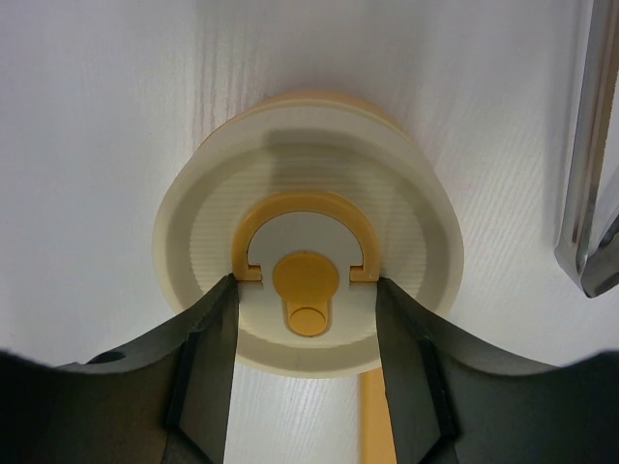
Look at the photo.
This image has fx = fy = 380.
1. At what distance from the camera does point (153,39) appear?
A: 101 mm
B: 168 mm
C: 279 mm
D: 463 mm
B: 168 mm
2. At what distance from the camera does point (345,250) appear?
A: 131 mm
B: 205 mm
A: 131 mm
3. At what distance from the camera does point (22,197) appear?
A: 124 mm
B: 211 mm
B: 211 mm
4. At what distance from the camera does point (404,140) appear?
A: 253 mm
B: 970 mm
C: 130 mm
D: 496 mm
C: 130 mm
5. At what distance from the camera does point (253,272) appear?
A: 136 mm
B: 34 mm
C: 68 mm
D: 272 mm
A: 136 mm
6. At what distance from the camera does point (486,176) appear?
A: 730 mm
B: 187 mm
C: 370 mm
B: 187 mm
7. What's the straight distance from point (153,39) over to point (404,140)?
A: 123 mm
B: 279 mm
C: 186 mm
A: 123 mm
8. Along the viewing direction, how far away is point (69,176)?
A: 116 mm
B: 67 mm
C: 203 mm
C: 203 mm
